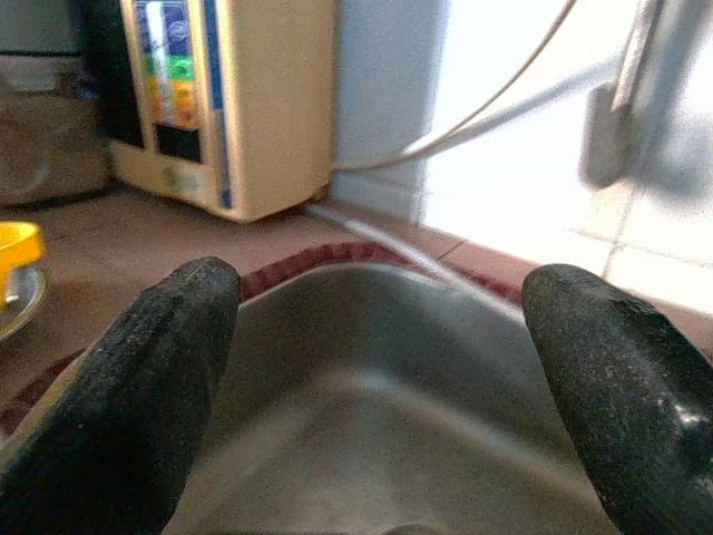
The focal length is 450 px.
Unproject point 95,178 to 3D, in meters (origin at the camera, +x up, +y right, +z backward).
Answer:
(0.091, -0.282, -0.488)

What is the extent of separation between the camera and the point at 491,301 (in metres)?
0.36

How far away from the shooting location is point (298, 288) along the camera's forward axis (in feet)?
1.32

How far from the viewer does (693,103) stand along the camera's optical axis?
32.0 cm

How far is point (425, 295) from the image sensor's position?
0.40 meters

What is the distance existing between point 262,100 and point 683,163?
13.30 inches

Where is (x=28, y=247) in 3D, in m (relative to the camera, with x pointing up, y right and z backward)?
(0.009, -0.202, -0.277)

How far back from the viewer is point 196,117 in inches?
15.48

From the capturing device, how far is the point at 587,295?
0.263 ft

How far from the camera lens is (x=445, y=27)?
1.328ft

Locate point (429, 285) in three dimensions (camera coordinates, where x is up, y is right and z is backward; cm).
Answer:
(-2.0, 6.7, -39.5)

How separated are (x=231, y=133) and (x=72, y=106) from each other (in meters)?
0.20

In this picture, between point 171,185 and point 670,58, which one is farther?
point 171,185

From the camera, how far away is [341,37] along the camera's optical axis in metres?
0.47

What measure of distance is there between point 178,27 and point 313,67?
0.402 ft

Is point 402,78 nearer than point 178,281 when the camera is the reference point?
No

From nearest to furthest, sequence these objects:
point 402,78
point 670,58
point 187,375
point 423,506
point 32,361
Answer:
point 187,375, point 32,361, point 670,58, point 423,506, point 402,78

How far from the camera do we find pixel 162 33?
382 mm

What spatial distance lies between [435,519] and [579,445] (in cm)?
32.9

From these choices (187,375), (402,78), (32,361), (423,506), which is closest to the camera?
(187,375)

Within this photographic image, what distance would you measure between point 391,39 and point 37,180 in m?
0.38

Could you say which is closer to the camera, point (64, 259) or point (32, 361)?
point (32, 361)

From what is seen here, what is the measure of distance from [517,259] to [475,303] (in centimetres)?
8.4
